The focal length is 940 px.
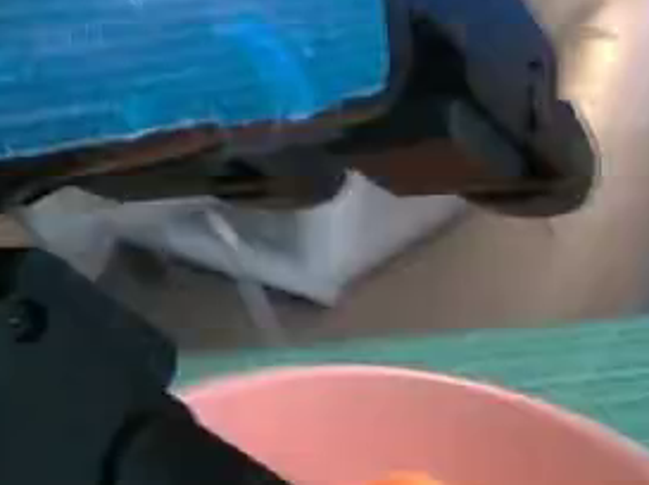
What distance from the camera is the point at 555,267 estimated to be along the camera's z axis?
1.875 m

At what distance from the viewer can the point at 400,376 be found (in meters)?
0.289

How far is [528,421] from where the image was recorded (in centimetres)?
28.3

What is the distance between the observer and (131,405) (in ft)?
0.338

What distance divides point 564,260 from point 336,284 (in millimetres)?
527

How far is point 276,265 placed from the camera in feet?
5.579

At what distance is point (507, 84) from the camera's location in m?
0.121

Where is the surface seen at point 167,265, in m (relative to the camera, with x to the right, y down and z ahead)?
(-0.297, 0.044, 1.811)

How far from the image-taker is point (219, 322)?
164.0cm

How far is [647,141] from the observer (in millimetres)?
2553

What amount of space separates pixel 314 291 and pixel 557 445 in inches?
55.64

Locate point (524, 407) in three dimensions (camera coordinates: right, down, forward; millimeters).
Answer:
(62, 51, 284)

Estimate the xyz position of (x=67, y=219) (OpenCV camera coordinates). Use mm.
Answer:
(-321, -28, 1198)

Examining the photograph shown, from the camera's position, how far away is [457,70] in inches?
4.29
